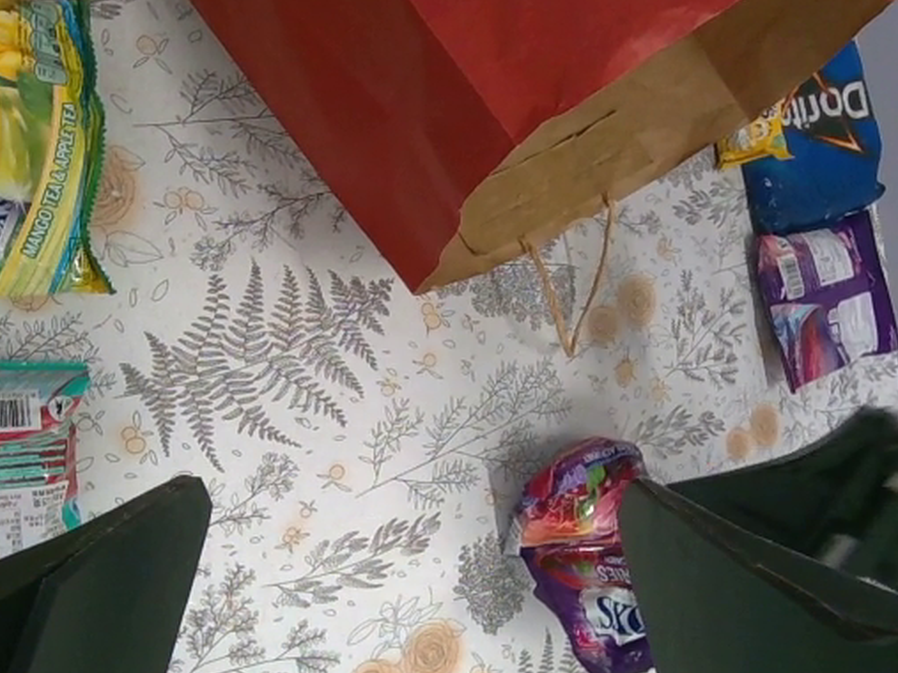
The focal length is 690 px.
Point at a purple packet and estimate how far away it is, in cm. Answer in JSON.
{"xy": [822, 284], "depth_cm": 58.7}
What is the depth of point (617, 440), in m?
0.495
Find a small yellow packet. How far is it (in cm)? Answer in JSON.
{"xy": [755, 142], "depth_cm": 55.0}
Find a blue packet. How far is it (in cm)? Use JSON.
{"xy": [831, 177], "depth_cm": 60.2}
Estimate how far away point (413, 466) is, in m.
0.408
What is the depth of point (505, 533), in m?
0.443
